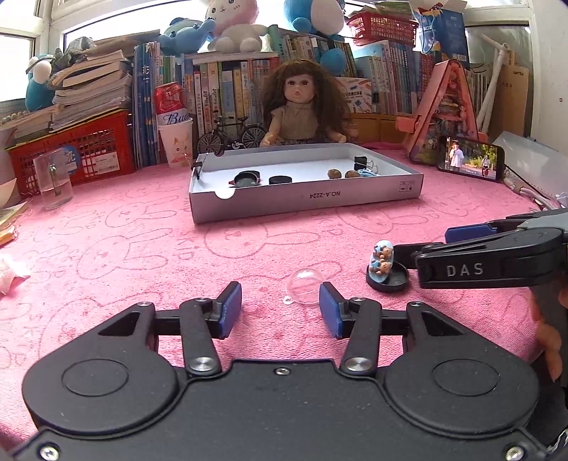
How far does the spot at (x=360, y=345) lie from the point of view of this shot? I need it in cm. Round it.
Roughly 7 cm.
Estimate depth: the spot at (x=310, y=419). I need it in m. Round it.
Roughly 0.04 m.
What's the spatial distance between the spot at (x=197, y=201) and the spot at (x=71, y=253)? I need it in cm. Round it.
Roughly 16 cm.
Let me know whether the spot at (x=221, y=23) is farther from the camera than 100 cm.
No.
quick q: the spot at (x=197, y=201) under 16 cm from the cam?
No.
